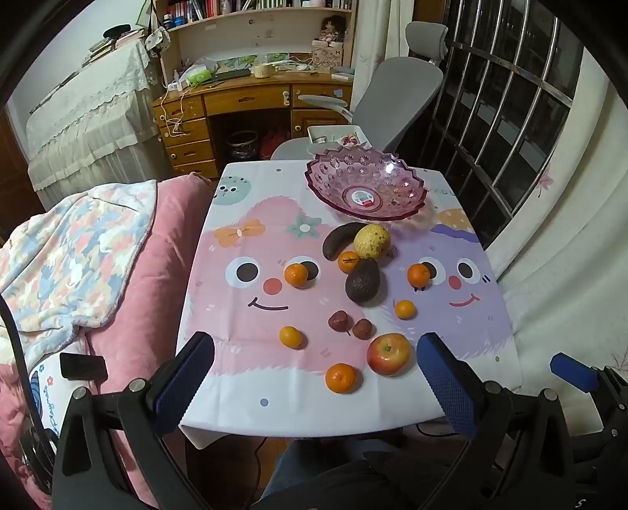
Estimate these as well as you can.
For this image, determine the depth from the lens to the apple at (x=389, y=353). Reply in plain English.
Measured from the camera, the apple at (x=389, y=353) is 31.7 centimeters away.
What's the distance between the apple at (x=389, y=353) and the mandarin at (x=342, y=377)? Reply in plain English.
The distance separating the apple at (x=389, y=353) and the mandarin at (x=342, y=377) is roughly 7.5 centimeters.
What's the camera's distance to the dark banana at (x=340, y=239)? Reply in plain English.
From the lens, the dark banana at (x=340, y=239) is about 45.9 centimeters away.
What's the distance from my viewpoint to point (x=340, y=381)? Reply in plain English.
Relative to the camera, point (x=340, y=381) sits at a depth of 31.1 centimeters.
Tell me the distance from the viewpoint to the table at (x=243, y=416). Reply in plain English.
The table at (x=243, y=416) sits 30.5 centimeters from the camera.
